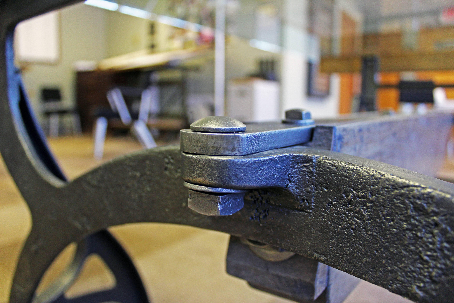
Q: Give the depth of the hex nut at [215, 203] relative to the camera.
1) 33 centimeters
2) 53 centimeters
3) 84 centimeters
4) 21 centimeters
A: 4
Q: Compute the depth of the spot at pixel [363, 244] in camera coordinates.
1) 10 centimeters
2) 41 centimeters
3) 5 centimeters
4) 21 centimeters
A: 4
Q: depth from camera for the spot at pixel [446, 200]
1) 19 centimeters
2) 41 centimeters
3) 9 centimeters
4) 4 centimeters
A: 1
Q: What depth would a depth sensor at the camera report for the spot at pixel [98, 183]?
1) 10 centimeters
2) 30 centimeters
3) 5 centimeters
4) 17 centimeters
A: 2
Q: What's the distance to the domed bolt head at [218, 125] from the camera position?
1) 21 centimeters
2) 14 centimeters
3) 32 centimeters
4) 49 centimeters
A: 1
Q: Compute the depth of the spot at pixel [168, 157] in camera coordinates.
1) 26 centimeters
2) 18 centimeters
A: 1
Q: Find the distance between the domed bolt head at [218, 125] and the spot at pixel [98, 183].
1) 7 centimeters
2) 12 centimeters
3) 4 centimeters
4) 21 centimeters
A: 2
